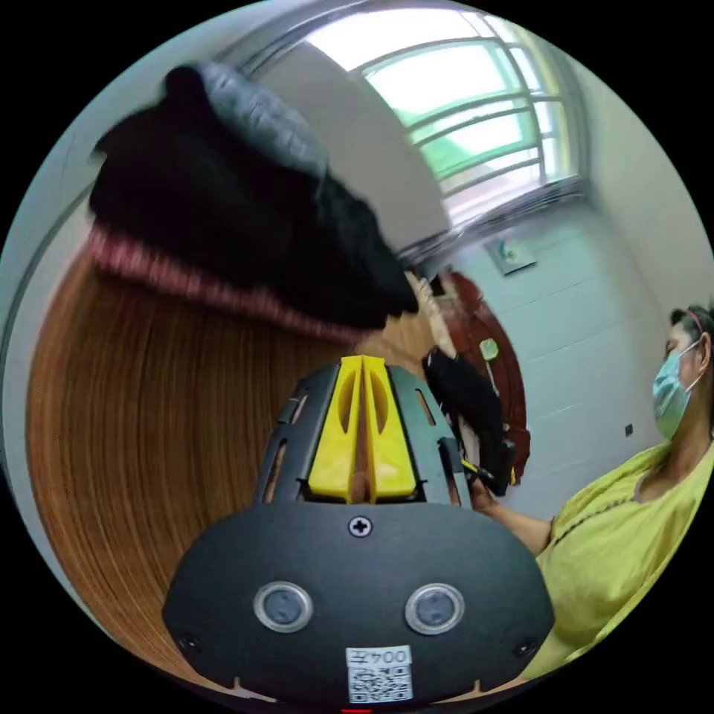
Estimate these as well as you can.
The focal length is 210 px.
- Check whether the distance from the camera to pixel (x=447, y=184) exceeds 3.8 meters. (Y/N)
= N
- How far does pixel (x=515, y=278) lie from the point of view of this shot in metres? Just the number.
= 2.02
- Can you tell how far pixel (x=467, y=239) is from the camera in metres? Just the number.
= 2.39
- Depth estimate for pixel (x=546, y=388), please. Measure in metres. Just the number.
= 1.66
